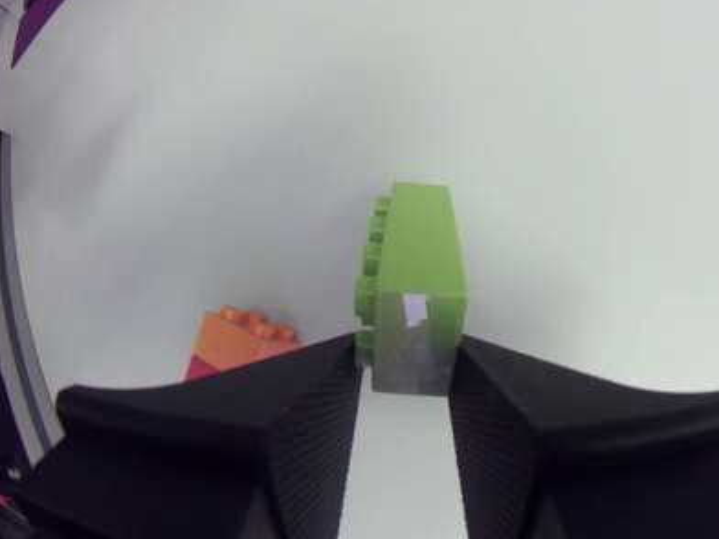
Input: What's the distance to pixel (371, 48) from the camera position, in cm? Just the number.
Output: 19.4
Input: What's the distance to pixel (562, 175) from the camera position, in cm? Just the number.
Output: 15.3
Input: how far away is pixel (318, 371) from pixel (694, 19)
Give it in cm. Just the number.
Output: 24.5
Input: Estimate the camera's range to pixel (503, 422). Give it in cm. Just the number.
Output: 6.4
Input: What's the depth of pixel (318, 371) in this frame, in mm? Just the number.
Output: 84
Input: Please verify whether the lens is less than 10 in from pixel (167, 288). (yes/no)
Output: yes
